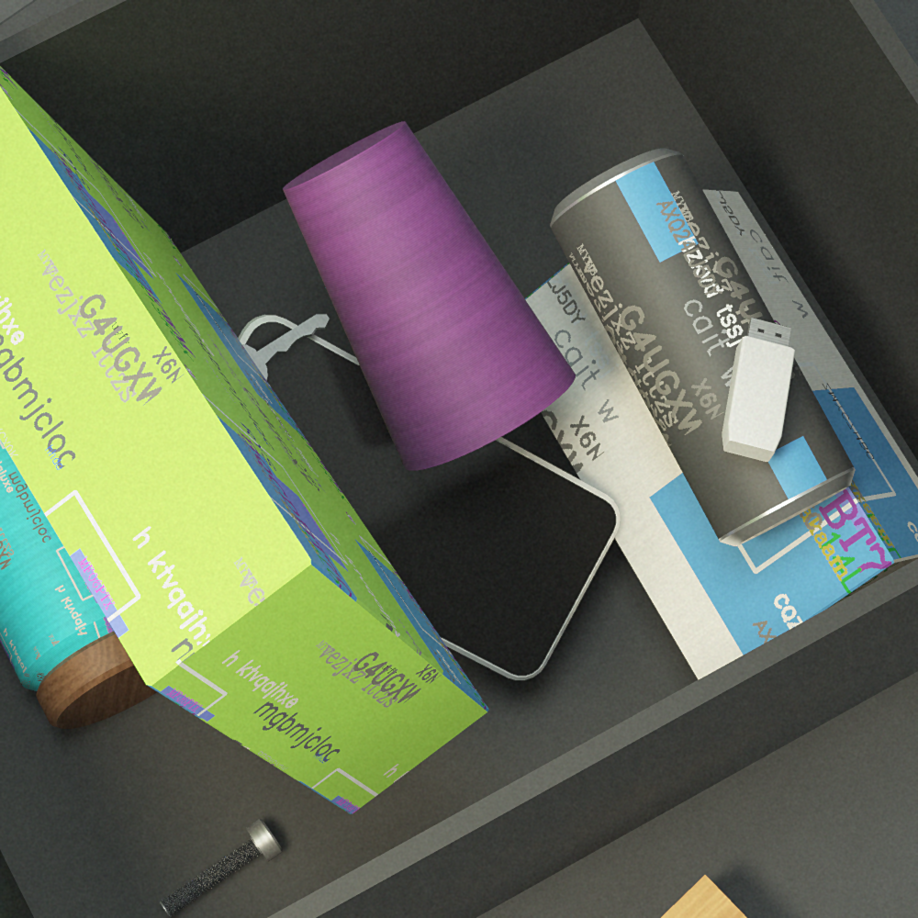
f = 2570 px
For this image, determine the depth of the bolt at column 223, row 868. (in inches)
Close to 38.0 inches.
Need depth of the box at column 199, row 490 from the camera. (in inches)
Maybe 27.9 inches.
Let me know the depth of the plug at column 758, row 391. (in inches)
Estimated at 33.7 inches.
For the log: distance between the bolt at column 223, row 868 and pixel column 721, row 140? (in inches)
The distance is about 14.0 inches.
